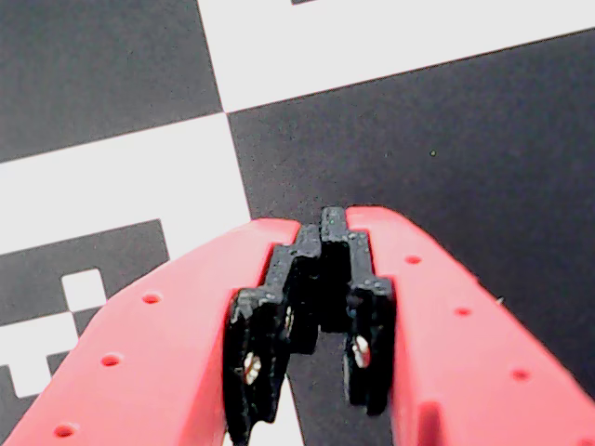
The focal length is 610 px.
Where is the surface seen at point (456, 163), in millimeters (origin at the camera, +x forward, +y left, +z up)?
(181, -41, 17)

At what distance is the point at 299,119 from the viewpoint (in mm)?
183

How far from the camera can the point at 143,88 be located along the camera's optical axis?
18.5 cm

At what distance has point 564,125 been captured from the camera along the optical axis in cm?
17.9

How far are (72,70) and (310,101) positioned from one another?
0.248ft

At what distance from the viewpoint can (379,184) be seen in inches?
7.18

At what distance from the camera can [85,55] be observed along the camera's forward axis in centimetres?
18.6

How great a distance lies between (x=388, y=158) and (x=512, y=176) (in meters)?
0.038

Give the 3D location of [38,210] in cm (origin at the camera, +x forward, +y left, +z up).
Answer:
(18.8, 8.8, 0.3)

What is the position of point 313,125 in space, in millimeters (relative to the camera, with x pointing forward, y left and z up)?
(183, 1, 28)

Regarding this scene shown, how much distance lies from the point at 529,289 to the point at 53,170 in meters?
0.152

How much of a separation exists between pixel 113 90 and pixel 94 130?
0.014m

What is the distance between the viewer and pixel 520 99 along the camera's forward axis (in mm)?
179

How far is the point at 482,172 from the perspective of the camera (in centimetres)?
18.1

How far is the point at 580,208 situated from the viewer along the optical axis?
18.0 cm

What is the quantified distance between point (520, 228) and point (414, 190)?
3.4cm

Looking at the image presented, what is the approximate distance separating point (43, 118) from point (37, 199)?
1.01 inches

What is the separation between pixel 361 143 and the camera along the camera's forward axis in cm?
18.2
